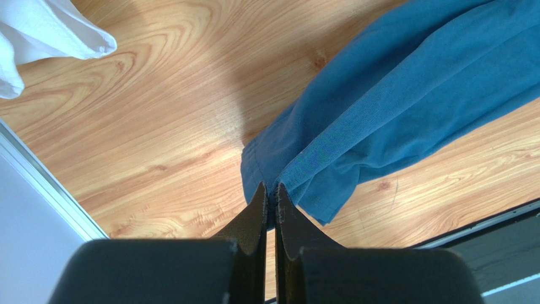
(1) Camera-to-surface at (465, 206) range? (Unit: mm)
Solution: 369 mm
(2) Which is nearer to the camera, would you say: the surface at (101, 44) or the surface at (370, 235)?
Solution: the surface at (101, 44)
(3) Guess how far the surface at (198, 267) is from the lens. (Unit: mm)
Solution: 32 mm
(4) Tell me if the surface at (494, 261) is farther away than the surface at (118, 70). Yes or no?
Solution: yes
(5) camera to the surface at (474, 255) distance pls
(Unit: mm)
Solution: 403 mm
(6) how far the surface at (198, 267) from the surface at (474, 255)
(Unit: mm)
Solution: 502 mm
(7) Estimate, in the real 3D scene, the distance from the surface at (465, 206) to the surface at (494, 261). (Unit: mm)
Solution: 124 mm
